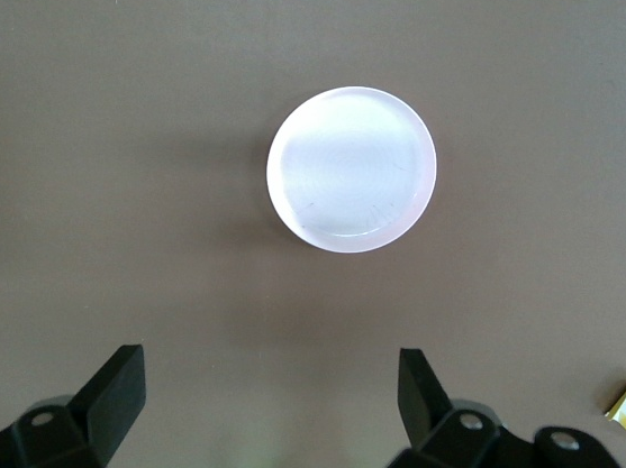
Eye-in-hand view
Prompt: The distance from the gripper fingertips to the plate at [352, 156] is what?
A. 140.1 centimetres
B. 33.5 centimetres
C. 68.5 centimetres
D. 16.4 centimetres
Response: B. 33.5 centimetres

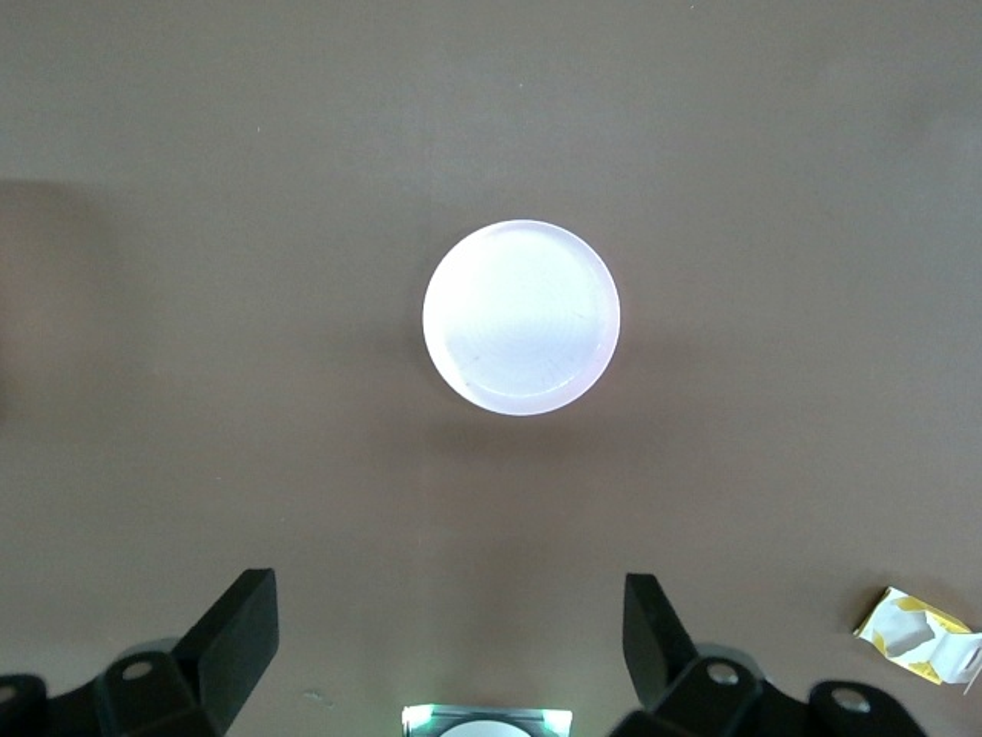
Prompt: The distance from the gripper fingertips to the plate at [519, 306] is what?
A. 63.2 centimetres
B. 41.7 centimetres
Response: B. 41.7 centimetres

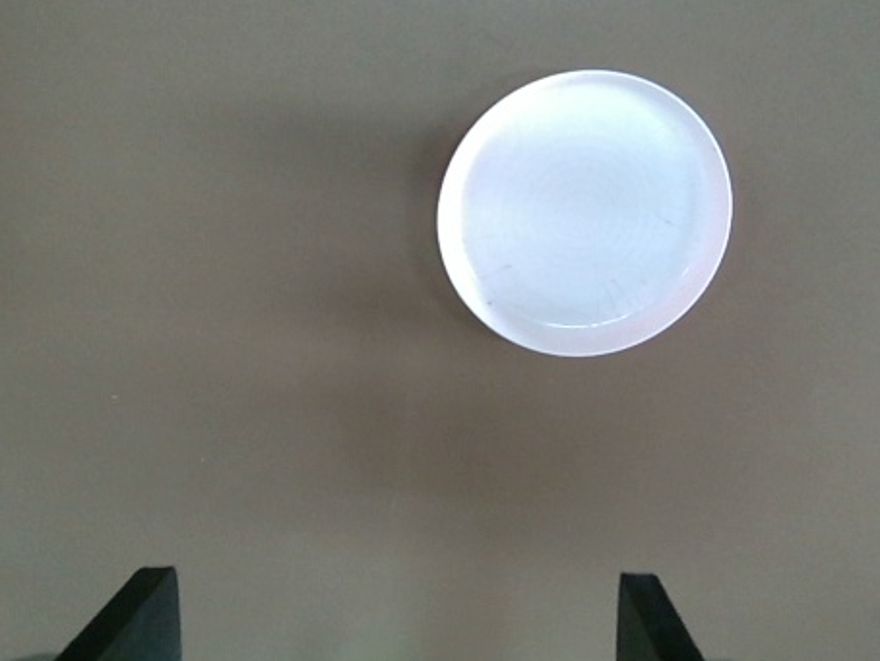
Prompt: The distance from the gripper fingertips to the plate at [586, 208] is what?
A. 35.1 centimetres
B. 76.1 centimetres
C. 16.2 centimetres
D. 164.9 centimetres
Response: A. 35.1 centimetres

